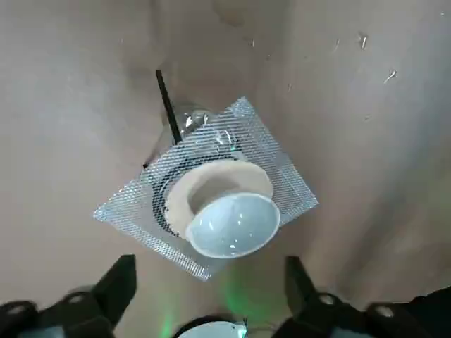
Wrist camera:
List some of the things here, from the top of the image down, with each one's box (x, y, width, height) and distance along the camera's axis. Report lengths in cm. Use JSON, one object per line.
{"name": "black straw", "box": [156, 70, 26, 74], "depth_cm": 22.6}
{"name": "silver mesh sheet", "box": [94, 98, 223, 182], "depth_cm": 18.5}
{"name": "white round object", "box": [165, 159, 108, 80], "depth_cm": 18.7}
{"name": "white bowl", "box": [185, 192, 95, 66], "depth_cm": 18.9}

